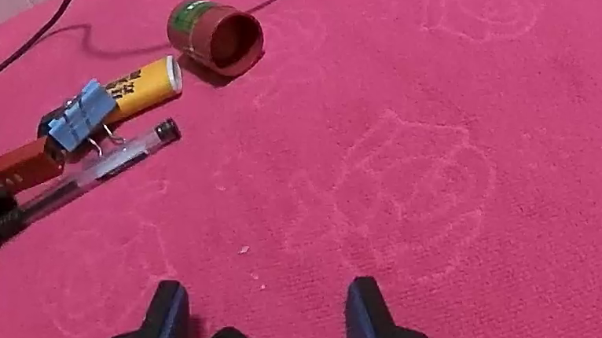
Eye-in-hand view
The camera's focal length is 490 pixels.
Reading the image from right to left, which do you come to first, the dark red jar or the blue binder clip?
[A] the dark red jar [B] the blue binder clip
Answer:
A
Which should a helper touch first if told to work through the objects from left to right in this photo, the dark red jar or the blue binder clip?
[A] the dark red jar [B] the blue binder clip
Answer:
B
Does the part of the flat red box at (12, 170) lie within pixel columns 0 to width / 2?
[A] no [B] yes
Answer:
B
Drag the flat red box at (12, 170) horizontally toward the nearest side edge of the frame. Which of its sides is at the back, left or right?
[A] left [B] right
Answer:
B
